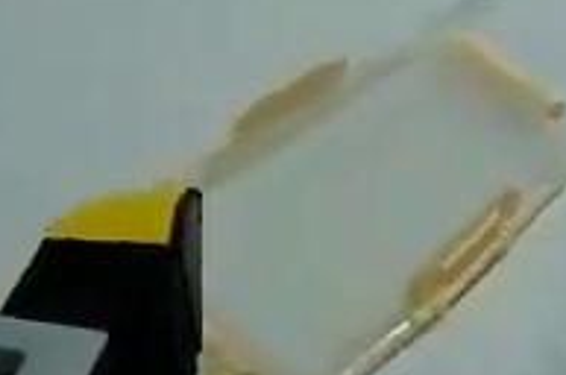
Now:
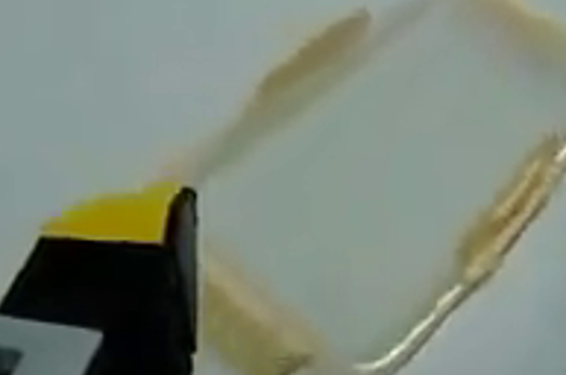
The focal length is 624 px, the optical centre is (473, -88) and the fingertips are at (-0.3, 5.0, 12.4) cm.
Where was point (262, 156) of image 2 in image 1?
[232, 191]
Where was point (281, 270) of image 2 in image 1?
[236, 299]
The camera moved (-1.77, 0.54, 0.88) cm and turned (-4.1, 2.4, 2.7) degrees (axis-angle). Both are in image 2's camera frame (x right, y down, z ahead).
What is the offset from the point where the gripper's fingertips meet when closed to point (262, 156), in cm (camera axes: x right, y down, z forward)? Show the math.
Same point in image 1: (232, 191)
Lens distortion: too large to triangulate
Estimated depth ≈ 22.1 cm
Right of the camera ≈ -8.3 cm
Down from the camera ≈ 9.6 cm
Offset = (right, down, depth) - fingertips = (-8.3, 9.6, 22.1) - (-0.3, 5.0, 12.4) = (-8.0, 4.6, 9.7) cm
If I closed now, would that point be between the fingertips? no
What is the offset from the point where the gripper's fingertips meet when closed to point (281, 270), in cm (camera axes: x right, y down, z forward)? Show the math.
Same point in image 1: (236, 299)
Lens distortion: too large to triangulate
Estimated depth ≈ 18.3 cm
Right of the camera ≈ -6.7 cm
Down from the camera ≈ 12.5 cm
Offset = (right, down, depth) - fingertips = (-6.7, 12.5, 18.3) - (-0.3, 5.0, 12.4) = (-6.4, 7.5, 5.9) cm
If I closed now, would that point be between the fingertips? no
